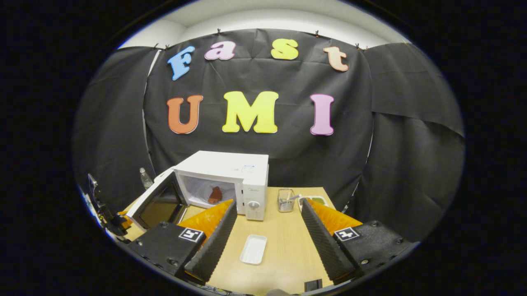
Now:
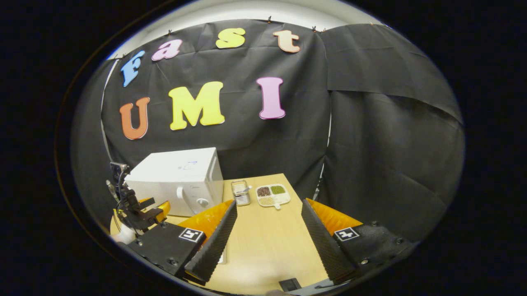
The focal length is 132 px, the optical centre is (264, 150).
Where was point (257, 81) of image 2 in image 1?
[311, 97]
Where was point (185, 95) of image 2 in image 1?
[240, 101]
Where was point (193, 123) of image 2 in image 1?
[246, 129]
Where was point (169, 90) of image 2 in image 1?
[225, 92]
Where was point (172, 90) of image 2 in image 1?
[227, 93]
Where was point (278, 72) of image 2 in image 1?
[330, 90]
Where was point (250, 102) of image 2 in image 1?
[302, 116]
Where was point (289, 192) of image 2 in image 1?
[328, 204]
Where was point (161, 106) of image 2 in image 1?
[214, 106]
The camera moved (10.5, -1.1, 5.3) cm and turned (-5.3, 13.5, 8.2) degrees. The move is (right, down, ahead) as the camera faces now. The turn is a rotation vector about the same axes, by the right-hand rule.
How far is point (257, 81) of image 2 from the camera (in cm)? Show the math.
In image 1: (311, 97)
Lens distortion: too large to triangulate
Depth by eye ≈ 71.9 cm
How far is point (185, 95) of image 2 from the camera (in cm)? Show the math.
In image 1: (240, 101)
Lens distortion: too large to triangulate
Depth by eye ≈ 65.5 cm
